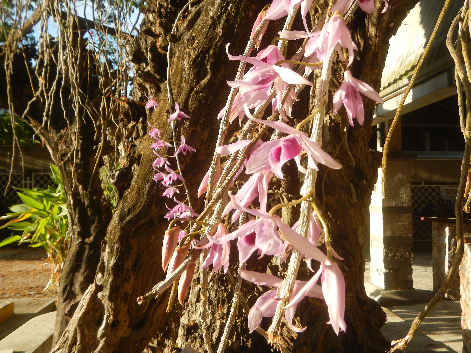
- Measure longest side of the pink orchid flower at [267, 237].
- 114 mm
- In three-dimensional space, how far apart are the orchid stem at [325, 230] and the pink orchid flower at [267, 237]?
- 53 mm
- Along the viewing direction, how far away is the small pink flower cluster at [166, 164]?
- 1011 mm
